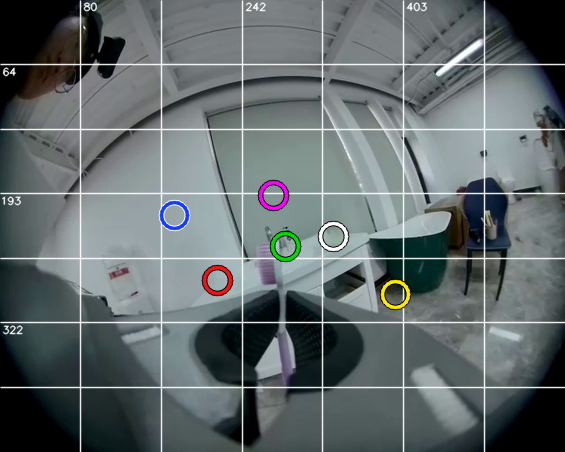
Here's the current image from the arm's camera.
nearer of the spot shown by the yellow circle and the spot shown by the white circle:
the spot shown by the white circle
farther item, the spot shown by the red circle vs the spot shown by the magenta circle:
the spot shown by the magenta circle
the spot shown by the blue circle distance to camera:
932 mm
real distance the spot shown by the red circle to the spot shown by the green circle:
606 mm
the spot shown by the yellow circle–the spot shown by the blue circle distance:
2144 mm
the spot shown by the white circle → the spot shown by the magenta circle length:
708 mm
